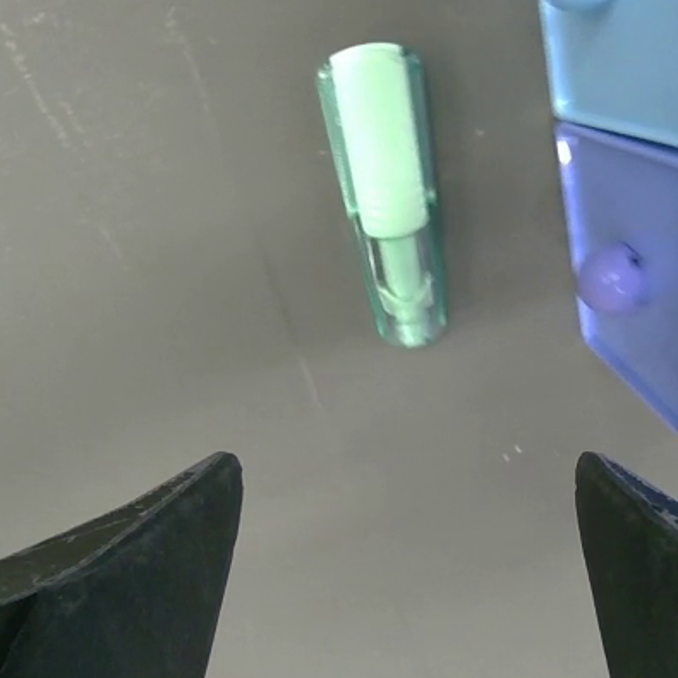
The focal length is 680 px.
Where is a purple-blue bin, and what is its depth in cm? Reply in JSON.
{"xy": [656, 349], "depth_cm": 17.7}
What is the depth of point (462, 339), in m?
0.221
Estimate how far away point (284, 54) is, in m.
0.177
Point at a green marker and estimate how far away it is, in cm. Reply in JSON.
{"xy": [381, 151], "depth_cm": 17.8}
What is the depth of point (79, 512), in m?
0.220
